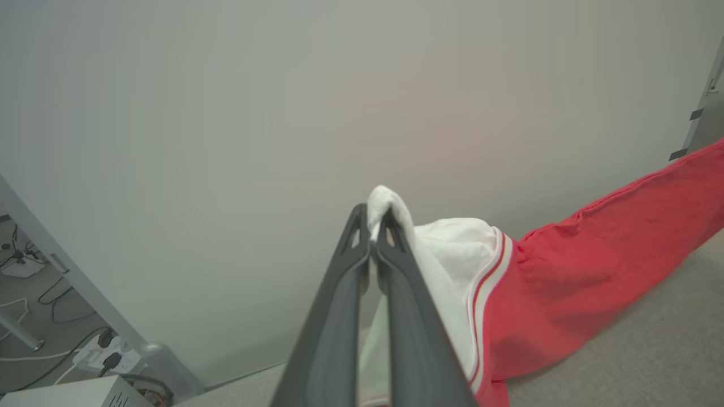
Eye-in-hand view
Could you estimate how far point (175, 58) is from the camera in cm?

about 29.6 cm

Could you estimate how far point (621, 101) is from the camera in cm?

about 47.6 cm

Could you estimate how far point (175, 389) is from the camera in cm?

about 49.6 cm

